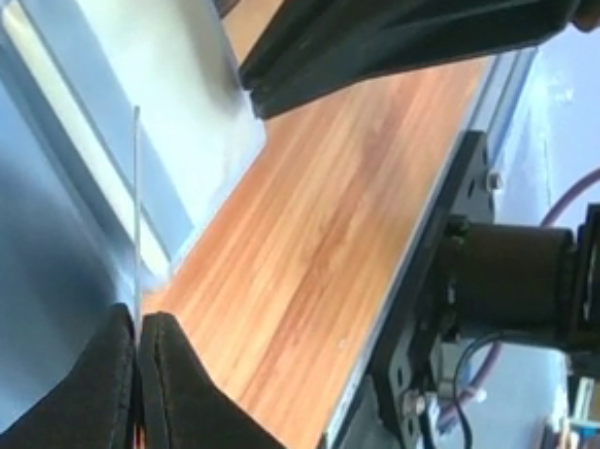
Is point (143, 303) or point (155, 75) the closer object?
point (155, 75)

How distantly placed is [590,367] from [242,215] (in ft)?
0.744

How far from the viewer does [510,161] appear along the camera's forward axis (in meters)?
0.649

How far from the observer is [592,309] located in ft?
1.424

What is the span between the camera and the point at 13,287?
172 millimetres

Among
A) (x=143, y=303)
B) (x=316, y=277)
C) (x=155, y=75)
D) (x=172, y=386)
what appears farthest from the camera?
(x=316, y=277)

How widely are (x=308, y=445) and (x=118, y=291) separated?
16.7 centimetres

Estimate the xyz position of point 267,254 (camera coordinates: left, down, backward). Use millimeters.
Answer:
(13, 10, -311)

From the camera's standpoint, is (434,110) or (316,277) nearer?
(316,277)

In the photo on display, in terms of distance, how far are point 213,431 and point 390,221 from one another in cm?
34.6

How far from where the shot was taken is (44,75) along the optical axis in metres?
0.177

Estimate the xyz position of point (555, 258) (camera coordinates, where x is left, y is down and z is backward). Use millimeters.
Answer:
(-121, 16, -458)

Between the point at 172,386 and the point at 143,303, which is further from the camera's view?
the point at 143,303

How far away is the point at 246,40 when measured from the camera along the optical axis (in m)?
0.288

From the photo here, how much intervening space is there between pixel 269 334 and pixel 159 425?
8.93 inches

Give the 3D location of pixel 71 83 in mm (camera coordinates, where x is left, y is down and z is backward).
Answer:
(49, -30, -185)

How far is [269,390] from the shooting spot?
1.053 ft

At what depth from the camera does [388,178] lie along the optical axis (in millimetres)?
424

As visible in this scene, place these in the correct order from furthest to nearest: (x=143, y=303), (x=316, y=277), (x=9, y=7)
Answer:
(x=316, y=277) > (x=143, y=303) > (x=9, y=7)

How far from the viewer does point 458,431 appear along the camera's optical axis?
1.790 ft

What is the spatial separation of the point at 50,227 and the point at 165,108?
47 millimetres

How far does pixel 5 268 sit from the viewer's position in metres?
0.169

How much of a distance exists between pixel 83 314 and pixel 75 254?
1.4cm
